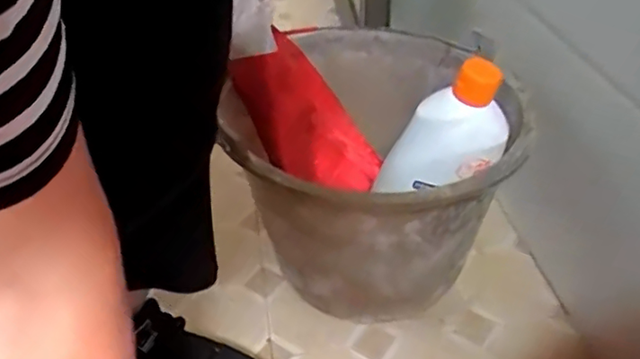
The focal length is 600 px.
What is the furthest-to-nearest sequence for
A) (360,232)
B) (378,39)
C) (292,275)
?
(378,39)
(292,275)
(360,232)

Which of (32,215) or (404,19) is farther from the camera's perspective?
(404,19)

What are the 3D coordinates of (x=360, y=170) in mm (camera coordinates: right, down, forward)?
(44, -10, 652)

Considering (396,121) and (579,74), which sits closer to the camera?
(579,74)

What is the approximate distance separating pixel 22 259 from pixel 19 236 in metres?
0.011

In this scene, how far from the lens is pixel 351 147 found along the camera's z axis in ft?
2.090

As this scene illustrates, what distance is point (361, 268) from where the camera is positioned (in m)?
0.516

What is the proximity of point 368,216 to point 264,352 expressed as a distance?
0.649 feet

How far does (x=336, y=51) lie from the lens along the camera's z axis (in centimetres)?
61.7

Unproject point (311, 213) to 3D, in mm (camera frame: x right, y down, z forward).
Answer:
(-7, 27, 487)

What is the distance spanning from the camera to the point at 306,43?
0.621 m

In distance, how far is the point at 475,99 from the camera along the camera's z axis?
0.447m

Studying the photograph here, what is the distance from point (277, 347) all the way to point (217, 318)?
0.071 meters

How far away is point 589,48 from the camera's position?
0.507 meters

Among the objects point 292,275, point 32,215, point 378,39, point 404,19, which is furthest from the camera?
point 404,19

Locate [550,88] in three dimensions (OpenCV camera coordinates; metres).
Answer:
(0.196, -0.078, 0.510)

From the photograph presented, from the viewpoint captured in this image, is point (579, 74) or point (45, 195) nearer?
point (45, 195)

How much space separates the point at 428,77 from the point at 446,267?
0.649 feet

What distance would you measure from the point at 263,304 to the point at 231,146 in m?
0.207

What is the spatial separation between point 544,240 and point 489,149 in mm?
209

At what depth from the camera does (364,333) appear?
0.591m

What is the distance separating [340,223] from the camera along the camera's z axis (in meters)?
0.480

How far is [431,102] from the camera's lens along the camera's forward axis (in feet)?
1.481
